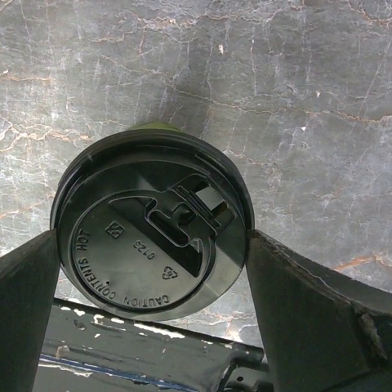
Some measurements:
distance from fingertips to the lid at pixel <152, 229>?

Estimated at 0.7 cm.

